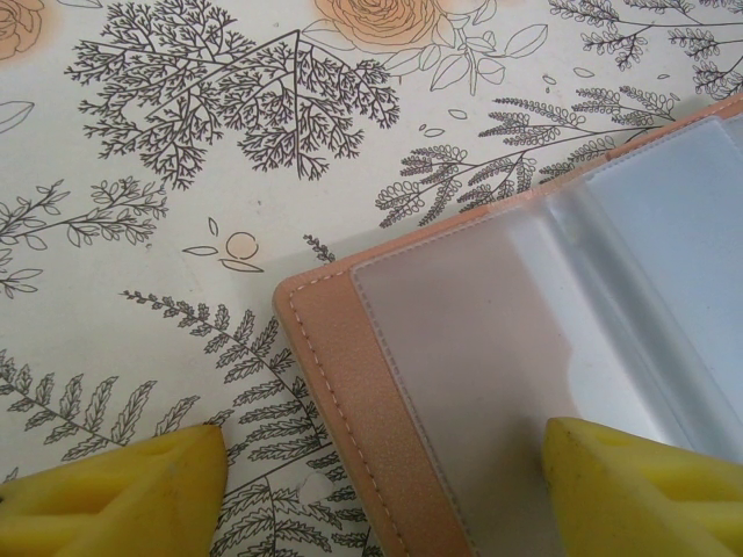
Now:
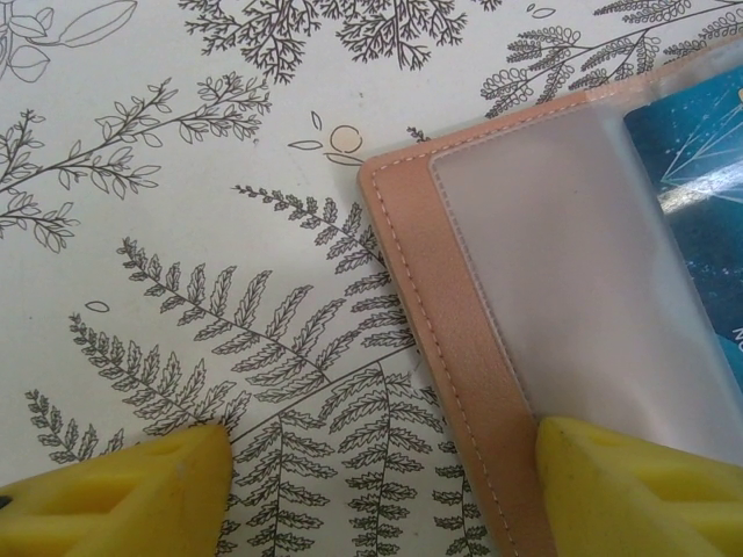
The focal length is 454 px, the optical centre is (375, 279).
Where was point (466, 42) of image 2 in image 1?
[362, 156]
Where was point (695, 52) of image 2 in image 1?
[567, 173]
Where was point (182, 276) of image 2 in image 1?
[55, 389]
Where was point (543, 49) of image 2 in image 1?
[434, 165]
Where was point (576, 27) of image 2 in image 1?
[463, 146]
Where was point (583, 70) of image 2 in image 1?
[470, 184]
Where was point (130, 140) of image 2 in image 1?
[10, 242]
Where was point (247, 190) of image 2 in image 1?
[136, 296]
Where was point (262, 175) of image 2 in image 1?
[153, 281]
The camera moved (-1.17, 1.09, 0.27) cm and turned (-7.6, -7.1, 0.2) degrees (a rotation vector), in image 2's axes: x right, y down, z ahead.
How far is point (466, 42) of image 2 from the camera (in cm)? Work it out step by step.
In image 1: (362, 156)
Lens distortion: small
Corrected for the turn = (362, 156) rotated by (7.6, 7.1, -0.2) degrees = (419, 88)
Shift in x = 419 - 466 = -47 px
Pixels from centre = 419 - 375 = 44 px
Depth = (focal length * move right - pixels from centre * move ahead) / shift = (454 * (-1.17) - 44 * 0.27) / (-47) = (-531.18 - 11.88) / (-47) = -543.06 / (-47) = 11.6 cm
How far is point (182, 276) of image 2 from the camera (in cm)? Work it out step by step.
In image 1: (55, 389)
Lens distortion: small
Corrected for the turn = (55, 389) rotated by (7.6, 7.1, -0.2) degrees = (139, 322)
Shift in y = 322 - 276 = 46 px
Pixels from centre = 322 - 279 = 43 px
Depth = (focal length * move down - pixels from centre * move ahead) / shift = (454 * 1.09 - 43 * 0.27) / 46 = (494.86 - 11.61) / 46 = 483.25 / 46 = 10.5 cm
